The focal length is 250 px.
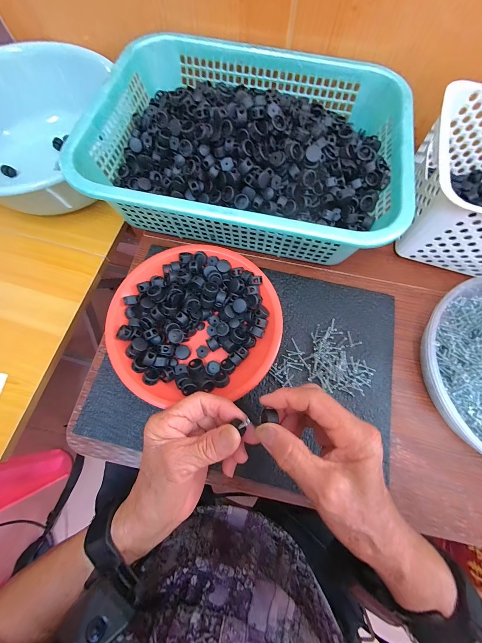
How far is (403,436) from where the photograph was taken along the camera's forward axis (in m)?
0.286

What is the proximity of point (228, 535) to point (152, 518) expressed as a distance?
6.67 inches

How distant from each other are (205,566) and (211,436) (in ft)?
0.531

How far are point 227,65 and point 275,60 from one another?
6.9 cm

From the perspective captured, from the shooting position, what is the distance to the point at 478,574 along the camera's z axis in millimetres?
323

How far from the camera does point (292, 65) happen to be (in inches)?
13.69

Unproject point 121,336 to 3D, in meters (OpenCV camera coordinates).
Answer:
(-0.134, 0.017, 0.276)

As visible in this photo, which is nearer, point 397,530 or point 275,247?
point 397,530

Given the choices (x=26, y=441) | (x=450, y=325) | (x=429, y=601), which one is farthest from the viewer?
(x=26, y=441)

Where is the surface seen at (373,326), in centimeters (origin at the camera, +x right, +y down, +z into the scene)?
(16.9, 0.7, 31.4)

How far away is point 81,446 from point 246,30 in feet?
1.894

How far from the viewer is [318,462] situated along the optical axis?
169 mm

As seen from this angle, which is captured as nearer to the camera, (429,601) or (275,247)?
(429,601)

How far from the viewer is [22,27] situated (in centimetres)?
39.3

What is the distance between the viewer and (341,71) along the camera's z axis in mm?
343

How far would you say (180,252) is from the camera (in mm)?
308

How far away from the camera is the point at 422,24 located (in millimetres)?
311

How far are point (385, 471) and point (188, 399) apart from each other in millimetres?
223

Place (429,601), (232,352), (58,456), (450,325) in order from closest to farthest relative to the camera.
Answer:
(429,601) < (232,352) < (450,325) < (58,456)

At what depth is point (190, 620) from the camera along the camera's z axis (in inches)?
8.21

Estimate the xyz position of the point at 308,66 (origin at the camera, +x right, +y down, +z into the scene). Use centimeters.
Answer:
(9.5, -36.0, 34.7)

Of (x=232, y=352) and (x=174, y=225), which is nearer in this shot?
(x=232, y=352)

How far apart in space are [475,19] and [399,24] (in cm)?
8.5
